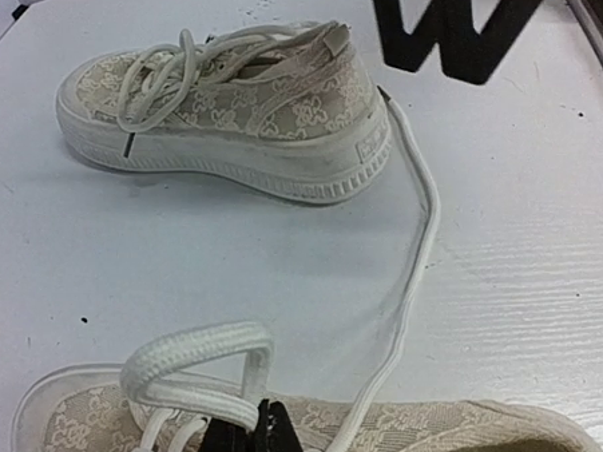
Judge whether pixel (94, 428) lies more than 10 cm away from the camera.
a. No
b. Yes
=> b
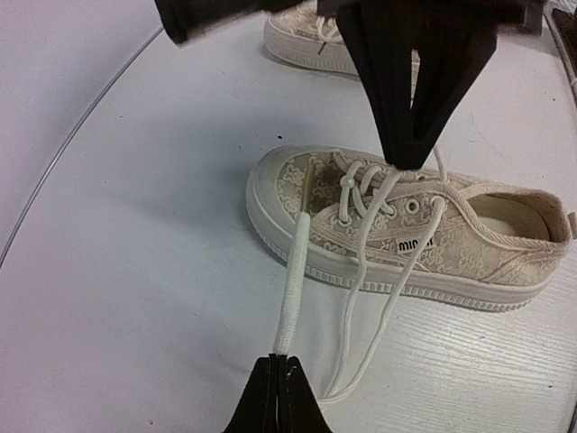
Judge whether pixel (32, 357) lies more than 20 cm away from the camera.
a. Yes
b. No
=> a
